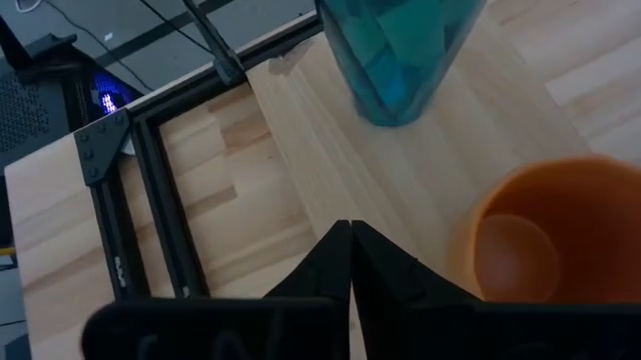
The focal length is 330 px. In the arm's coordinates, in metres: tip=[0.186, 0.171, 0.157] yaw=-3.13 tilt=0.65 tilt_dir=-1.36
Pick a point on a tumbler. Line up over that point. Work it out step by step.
Tumbler: at (401, 50)
Where the gripper would land: (367, 262)
Gap right in the image ~ 0.023 m
Gap up in the image ~ 0.082 m
Image right, in the arm's axes = (cos(yaw), sin(yaw)) = (cos(-3.13), sin(-3.13)) = (-1.000, -0.012)
Image up, in the arm's axes = (-sin(yaw), cos(yaw)) = (0.012, -1.000)
Move = gap right * image right + gap up * image up = 0.023 * (-1.000, -0.012) + 0.082 * (0.012, -1.000) = (-0.022, -0.082) m
New position = tip + move = (0.186, 0.171) + (-0.022, -0.082) = (0.164, 0.089) m
Distance to move = sqrt((-0.022)**2 + (-0.082)**2) = 0.085 m
Lined up before the move (within 0.02 m)? 0.085 >= 0.02, so no
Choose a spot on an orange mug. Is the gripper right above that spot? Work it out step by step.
Orange mug: at (541, 240)
Where the gripper would land: (367, 262)
Gap right in the image ~ 0.115 m
Gap up in the image ~ 0.011 m
Image right, in the arm's axes = (cos(yaw), sin(yaw)) = (cos(-3.13), sin(-3.13)) = (-1.000, -0.012)
Image up, in the arm's axes = (-sin(yaw), cos(yaw)) = (0.012, -1.000)
Move = gap right * image right + gap up * image up = 0.115 * (-1.000, -0.012) + 0.011 * (0.012, -1.000) = (-0.115, -0.012) m
New position = tip + move = (0.186, 0.171) + (-0.115, -0.012) = (0.071, 0.159) m
Distance to move = sqrt((-0.115)**2 + (-0.012)**2) = 0.116 m
Lined up (within 0.02 m)? 0.116 >= 0.02, so no
